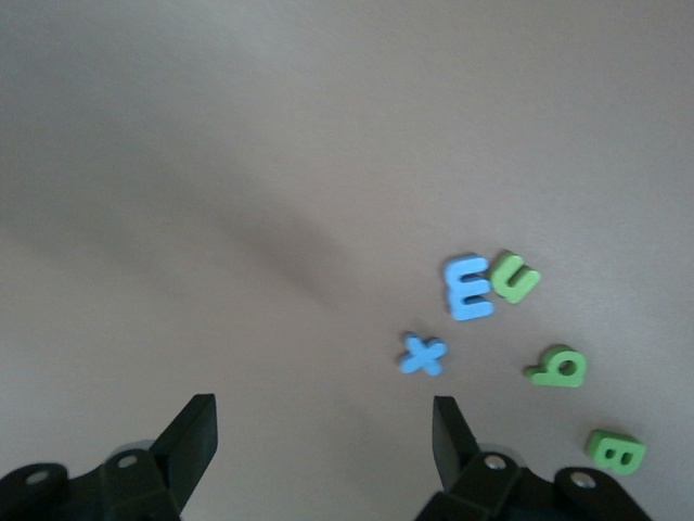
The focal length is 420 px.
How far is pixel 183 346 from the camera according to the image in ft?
0.861

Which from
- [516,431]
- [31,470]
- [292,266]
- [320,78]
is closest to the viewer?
[31,470]

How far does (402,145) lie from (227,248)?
0.385 feet

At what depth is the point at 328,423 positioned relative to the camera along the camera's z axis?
0.903 ft

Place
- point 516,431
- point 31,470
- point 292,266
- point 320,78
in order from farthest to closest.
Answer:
point 516,431, point 292,266, point 320,78, point 31,470

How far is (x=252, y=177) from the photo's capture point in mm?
239

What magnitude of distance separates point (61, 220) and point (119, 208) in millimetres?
36

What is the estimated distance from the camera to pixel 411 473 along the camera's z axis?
0.284 m

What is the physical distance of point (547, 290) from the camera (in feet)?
0.834

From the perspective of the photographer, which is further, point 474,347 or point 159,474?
point 474,347

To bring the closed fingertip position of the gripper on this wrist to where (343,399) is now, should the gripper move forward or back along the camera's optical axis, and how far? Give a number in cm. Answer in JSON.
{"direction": "forward", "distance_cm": 10.7}

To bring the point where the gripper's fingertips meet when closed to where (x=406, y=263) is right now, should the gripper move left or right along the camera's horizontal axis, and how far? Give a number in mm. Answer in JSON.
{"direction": "right", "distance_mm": 43}

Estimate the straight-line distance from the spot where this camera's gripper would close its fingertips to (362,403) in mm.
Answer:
112

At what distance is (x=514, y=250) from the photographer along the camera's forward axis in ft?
0.816

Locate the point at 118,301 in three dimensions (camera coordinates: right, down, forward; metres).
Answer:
(-0.142, 0.022, 0.256)

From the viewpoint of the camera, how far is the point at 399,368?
266 millimetres

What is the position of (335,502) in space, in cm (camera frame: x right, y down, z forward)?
(-1.0, 16.4, 28.9)

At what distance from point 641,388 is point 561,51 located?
0.697 feet

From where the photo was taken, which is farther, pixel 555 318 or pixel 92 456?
pixel 92 456

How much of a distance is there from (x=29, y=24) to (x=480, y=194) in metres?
0.259

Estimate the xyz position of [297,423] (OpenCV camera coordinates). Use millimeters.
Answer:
(-35, 104, 275)

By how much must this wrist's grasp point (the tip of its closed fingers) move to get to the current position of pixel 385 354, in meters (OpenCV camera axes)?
(0.032, -0.006, 0.099)

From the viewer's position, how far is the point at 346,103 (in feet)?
0.753

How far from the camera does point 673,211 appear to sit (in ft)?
0.796

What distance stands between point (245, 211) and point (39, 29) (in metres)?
0.141

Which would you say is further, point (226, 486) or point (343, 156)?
point (226, 486)

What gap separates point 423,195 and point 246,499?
23.7 cm
